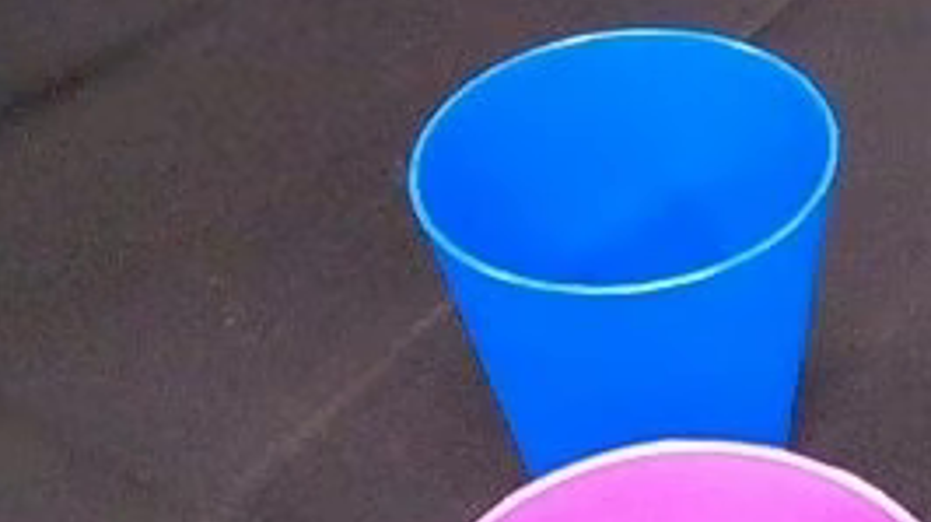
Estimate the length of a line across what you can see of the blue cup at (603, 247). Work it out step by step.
Actual span ≈ 5.4 cm
Opposite edges: (444, 267), (822, 222)
Span in the image = sqrt((822 - 444)^2 + (267 - 222)^2) = 381 px
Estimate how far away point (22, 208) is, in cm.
34.7
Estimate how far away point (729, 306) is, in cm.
19.2
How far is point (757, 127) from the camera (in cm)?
22.7
